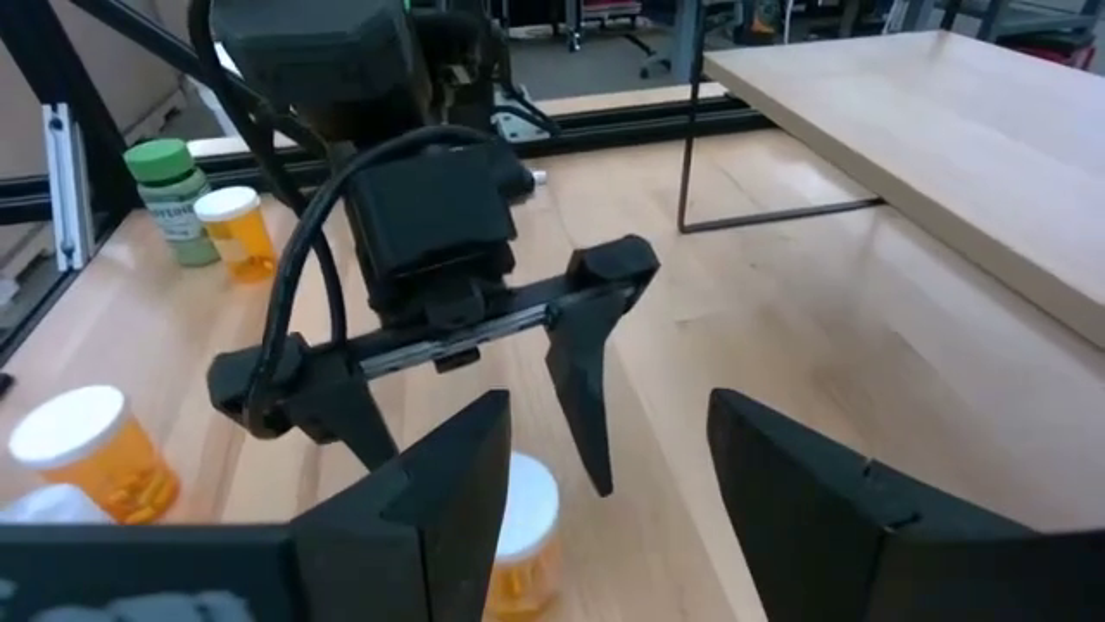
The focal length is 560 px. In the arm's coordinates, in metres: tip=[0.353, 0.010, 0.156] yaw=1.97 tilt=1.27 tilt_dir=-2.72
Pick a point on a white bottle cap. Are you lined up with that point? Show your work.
White bottle cap: pixel (66, 429)
Going straight down, the gripper lands: below the picture
Error right in the picture ≈ -0.238 m
Error up in the picture ≈ 0.090 m
Picture right, in the arm's axes = (cos(yaw), sin(yaw)) = (cos(1.97), sin(1.97)) = (-0.389, 0.921)
Picture up, in the arm's axes = (-sin(yaw), cos(yaw)) = (-0.921, -0.389)
Move = error right · picture right + error up · picture up = -0.238 · (-0.389, 0.921) + 0.090 · (-0.921, -0.389) = (0.010, -0.254) m
Target = tip + move = (0.353, 0.010) + (0.010, -0.254) = (0.363, -0.244) m
Distance to move = √(0.010² + (-0.254)²) = 0.254 m
Lined up (within 0.02 m)? 0.254 ≥ 0.02, so no
